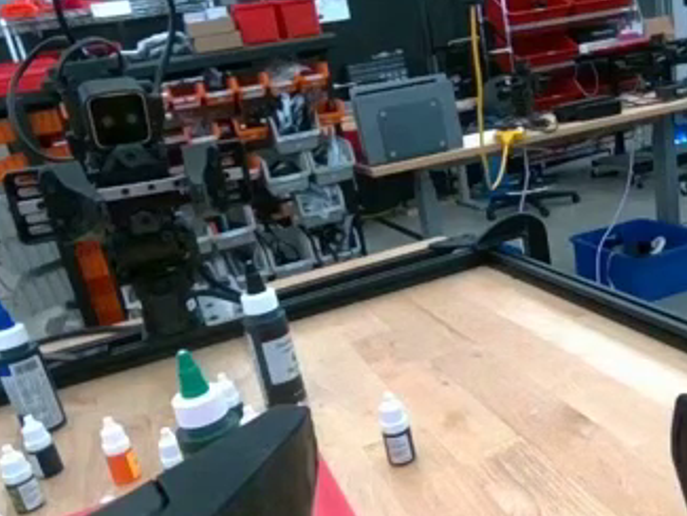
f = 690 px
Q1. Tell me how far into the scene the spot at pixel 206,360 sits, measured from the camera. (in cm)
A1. The z-distance from the camera to the spot at pixel 206,360 is 68.3 centimetres.

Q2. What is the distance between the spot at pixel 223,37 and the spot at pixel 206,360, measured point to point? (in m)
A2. The spot at pixel 223,37 and the spot at pixel 206,360 sit about 1.691 metres from each other.

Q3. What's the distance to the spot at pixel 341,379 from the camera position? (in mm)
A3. In camera coordinates, the spot at pixel 341,379 has a depth of 575 millimetres.

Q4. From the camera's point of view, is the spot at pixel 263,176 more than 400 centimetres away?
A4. no

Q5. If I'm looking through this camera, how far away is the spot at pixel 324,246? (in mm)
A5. In camera coordinates, the spot at pixel 324,246 has a depth of 2381 millimetres.

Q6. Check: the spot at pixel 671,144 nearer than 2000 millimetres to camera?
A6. no

